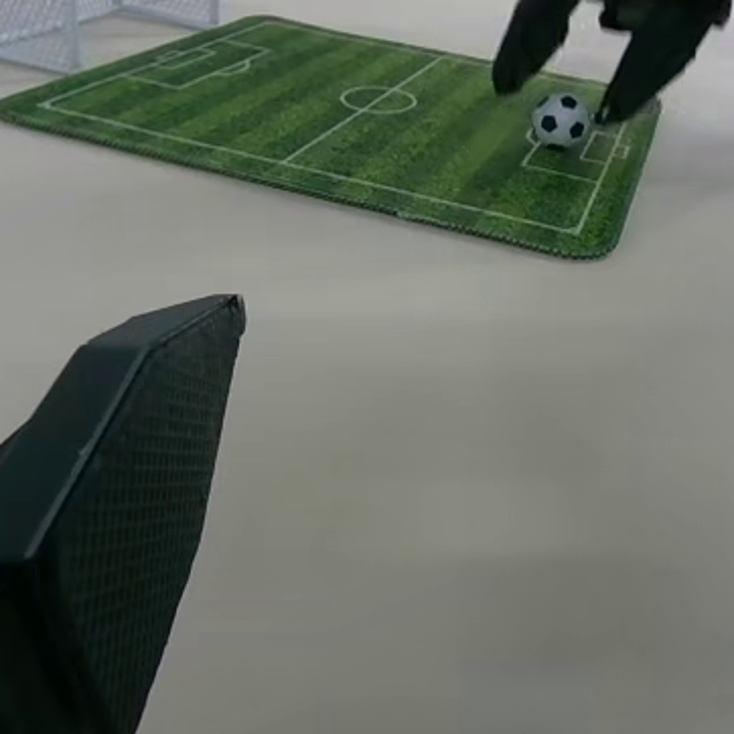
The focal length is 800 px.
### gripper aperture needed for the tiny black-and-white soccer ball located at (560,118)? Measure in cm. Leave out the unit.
2.1

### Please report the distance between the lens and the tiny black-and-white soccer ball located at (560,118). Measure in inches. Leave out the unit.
12.1

